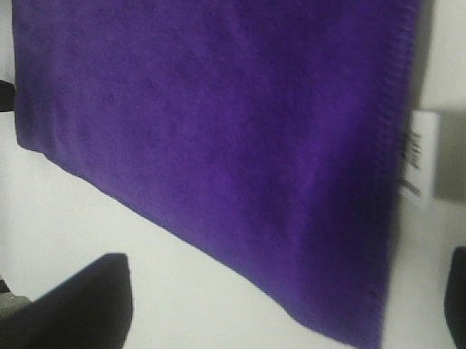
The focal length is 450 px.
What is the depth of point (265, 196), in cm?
15.0
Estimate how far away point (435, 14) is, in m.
0.104
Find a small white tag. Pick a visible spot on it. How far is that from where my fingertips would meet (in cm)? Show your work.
Where the fingertips would meet: at (290, 283), depth ≈ 12.0 cm
Small white tag: at (419, 147), depth ≈ 11.1 cm
Ahead = object depth - fingertip depth = 11.1 - 12.0 = -0.9 cm
Right of the fingertips ≈ 3.2 cm
Down from the fingertips ≈ -3.6 cm
Total distance = √(ahead² + right² + down²) = √((-0.9)² + 3.2² + (-3.6)²) = 4.9 cm
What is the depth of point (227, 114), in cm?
15.4
